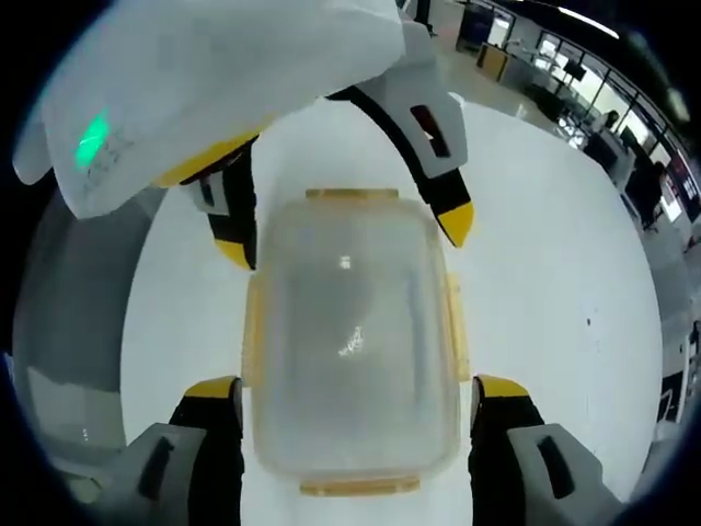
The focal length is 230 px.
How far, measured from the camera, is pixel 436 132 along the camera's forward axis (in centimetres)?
7.3

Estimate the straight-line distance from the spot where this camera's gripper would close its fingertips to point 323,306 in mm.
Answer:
69

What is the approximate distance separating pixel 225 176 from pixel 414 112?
83 millimetres

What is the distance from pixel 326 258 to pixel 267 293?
0.06 meters

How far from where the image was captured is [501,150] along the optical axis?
30.4 centimetres

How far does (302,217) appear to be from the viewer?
222mm

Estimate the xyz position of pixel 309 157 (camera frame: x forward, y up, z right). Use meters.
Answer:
(0.265, 0.144, -0.056)

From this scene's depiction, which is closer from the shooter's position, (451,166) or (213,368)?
(451,166)

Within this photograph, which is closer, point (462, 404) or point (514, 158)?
point (462, 404)

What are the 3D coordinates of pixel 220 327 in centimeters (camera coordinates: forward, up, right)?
(17.9, -5.0, -11.9)

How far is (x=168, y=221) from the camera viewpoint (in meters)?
0.23

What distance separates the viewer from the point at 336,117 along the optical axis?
1.012 ft

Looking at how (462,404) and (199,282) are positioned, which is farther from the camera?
(199,282)

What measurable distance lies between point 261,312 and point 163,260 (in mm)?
152

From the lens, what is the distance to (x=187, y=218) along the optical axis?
8.89 inches

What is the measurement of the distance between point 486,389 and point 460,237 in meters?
0.08

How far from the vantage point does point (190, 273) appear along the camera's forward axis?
0.651 ft

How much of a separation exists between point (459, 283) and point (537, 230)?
16.2cm

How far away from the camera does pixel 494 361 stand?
0.565ft

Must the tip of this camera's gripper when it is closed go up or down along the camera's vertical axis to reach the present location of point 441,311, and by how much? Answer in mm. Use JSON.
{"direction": "up", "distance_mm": 21}

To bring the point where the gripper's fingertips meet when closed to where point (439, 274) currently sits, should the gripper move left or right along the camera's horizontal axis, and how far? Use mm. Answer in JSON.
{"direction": "right", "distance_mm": 66}

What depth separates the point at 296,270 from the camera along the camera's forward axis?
0.635 ft

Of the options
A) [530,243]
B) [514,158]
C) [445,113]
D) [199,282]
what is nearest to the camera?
[445,113]

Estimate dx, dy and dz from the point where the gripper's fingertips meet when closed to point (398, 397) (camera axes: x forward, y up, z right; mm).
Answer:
(29, -40, 22)

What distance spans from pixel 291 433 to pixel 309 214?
199 mm

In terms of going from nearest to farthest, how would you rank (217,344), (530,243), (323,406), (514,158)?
(323,406), (217,344), (530,243), (514,158)

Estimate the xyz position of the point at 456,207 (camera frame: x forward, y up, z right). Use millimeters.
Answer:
(105, 32, 51)
